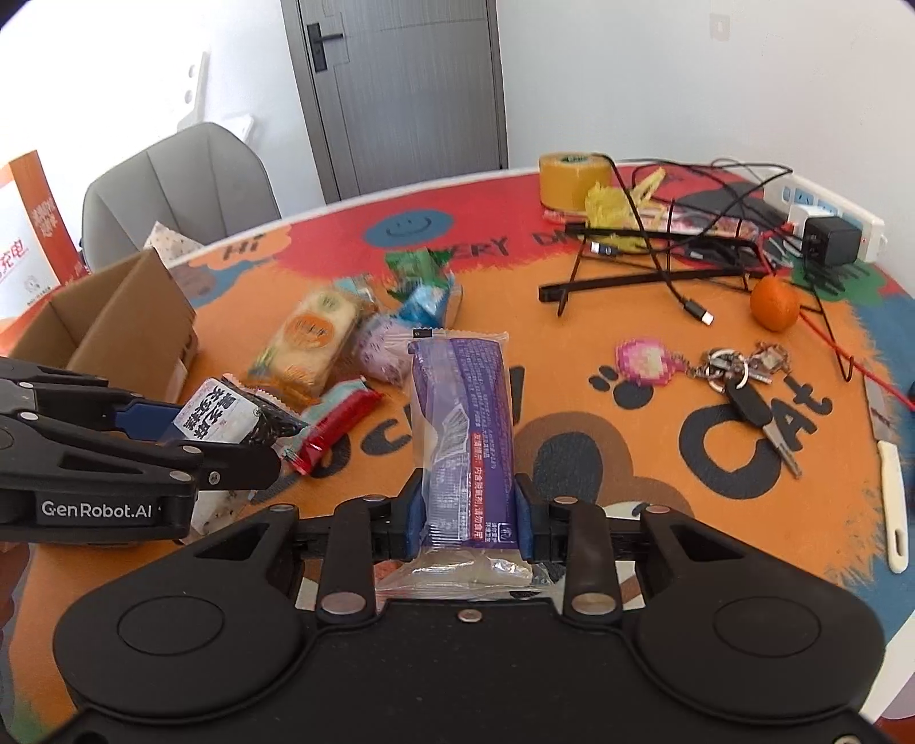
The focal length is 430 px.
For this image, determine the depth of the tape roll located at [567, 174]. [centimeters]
40.1 centimeters or so.
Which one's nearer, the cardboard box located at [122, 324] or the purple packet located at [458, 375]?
The purple packet.
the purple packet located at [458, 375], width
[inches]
About 1.2 inches across.
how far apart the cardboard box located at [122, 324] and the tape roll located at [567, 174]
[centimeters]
About 41.8 centimeters.
